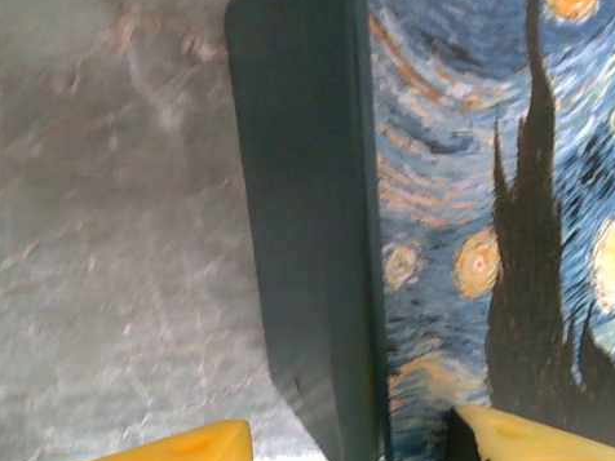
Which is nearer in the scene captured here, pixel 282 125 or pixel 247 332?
pixel 282 125

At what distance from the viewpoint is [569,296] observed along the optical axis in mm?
91

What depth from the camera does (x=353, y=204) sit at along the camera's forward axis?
7.6 centimetres

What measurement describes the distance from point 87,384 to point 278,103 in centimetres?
9.2

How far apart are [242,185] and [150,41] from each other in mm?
42

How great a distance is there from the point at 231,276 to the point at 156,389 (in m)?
0.04

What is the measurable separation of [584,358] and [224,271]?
94 millimetres

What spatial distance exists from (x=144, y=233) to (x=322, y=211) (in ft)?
0.21

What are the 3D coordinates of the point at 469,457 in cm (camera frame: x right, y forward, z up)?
(2.5, 7.5, -3.5)

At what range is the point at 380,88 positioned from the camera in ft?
0.23

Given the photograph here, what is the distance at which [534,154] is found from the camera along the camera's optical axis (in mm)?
81

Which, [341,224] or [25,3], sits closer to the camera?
[341,224]

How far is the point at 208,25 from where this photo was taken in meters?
0.13

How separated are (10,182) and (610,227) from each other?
12.9 centimetres

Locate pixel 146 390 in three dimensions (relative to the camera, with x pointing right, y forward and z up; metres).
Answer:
(-0.045, 0.144, -0.045)

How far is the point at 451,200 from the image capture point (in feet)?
0.25

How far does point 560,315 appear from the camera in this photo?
92mm

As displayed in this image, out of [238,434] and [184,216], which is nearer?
[238,434]

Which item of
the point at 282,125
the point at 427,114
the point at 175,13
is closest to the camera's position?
the point at 427,114

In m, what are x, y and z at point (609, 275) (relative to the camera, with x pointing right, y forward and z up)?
(0.058, 0.094, -0.009)

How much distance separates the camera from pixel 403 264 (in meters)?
0.08

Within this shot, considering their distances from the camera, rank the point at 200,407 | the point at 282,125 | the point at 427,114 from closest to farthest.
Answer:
the point at 427,114, the point at 282,125, the point at 200,407

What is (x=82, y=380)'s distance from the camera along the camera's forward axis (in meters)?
0.14
